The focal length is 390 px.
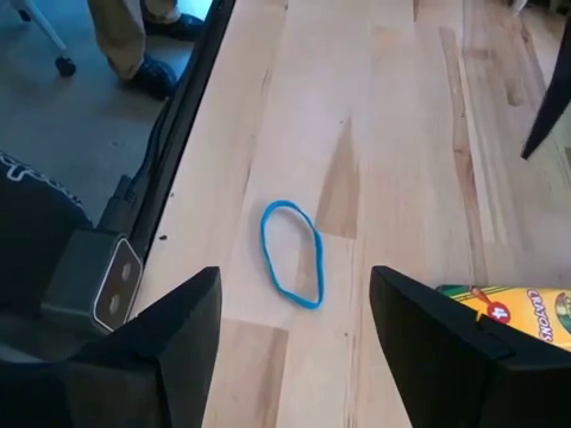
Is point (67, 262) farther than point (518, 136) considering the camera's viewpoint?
No

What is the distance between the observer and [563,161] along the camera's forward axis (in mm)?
340

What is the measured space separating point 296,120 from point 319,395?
0.672 ft

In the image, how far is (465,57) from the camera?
392mm

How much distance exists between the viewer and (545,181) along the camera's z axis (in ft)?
1.068

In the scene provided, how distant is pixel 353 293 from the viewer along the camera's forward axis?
25.1 centimetres

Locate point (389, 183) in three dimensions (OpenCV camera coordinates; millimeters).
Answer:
(79, -23, 300)

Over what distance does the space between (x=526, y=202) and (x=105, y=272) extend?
12.12 inches

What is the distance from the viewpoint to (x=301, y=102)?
328 millimetres

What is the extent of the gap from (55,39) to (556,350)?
1.704 meters

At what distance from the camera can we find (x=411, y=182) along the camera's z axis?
30.3cm

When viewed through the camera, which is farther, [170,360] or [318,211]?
[318,211]

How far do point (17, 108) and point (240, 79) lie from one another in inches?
51.28

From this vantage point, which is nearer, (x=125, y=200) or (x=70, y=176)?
(x=125, y=200)

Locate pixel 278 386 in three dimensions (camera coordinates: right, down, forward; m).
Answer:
(-0.004, 0.098, 0.217)

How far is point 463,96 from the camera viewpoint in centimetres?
36.2

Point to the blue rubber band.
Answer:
(294, 255)

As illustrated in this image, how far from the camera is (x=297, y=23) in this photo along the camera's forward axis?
14.99 inches
